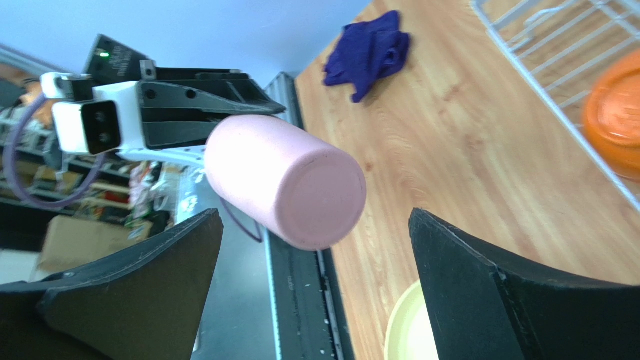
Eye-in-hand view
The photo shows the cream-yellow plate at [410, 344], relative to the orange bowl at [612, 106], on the left.
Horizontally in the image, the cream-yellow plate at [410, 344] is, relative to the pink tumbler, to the right.
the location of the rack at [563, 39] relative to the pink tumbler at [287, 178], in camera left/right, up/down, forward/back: 30.6 cm to the right, 16.4 cm up and 20.6 cm forward
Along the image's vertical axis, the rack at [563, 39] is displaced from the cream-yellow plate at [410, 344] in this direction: up.
